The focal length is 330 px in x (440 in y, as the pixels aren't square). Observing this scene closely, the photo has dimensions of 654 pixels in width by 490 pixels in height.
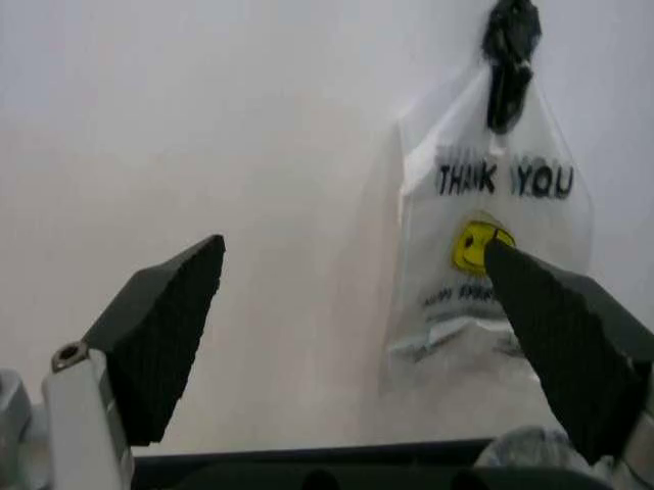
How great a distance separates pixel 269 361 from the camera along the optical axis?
0.533 meters

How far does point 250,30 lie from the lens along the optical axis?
16.06 inches

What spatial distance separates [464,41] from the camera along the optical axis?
451mm

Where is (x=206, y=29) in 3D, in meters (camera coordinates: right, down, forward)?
(-0.143, -0.198, 0.400)

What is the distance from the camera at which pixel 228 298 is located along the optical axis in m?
0.494

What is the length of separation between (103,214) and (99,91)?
0.386 ft

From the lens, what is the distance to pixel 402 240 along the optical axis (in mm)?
423

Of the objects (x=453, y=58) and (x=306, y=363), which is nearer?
(x=453, y=58)

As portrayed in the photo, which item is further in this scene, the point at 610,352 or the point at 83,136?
the point at 83,136

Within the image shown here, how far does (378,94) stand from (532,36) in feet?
0.674

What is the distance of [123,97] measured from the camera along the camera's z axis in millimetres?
405

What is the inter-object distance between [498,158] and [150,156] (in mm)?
482

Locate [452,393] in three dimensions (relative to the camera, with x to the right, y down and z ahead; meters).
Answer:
(0.235, 0.204, 0.611)

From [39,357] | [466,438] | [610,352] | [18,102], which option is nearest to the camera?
[610,352]

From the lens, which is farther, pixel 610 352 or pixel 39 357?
pixel 39 357

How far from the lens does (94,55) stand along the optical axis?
38.9 cm

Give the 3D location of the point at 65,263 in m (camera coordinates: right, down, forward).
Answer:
(-0.351, 0.017, 0.444)

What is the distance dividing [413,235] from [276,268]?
201mm

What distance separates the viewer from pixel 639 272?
1.989ft

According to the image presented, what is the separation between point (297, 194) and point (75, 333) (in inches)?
13.92

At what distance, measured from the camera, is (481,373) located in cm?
61.0

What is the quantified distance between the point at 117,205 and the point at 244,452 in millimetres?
361

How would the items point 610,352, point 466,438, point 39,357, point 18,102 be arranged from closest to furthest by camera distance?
point 610,352, point 18,102, point 39,357, point 466,438
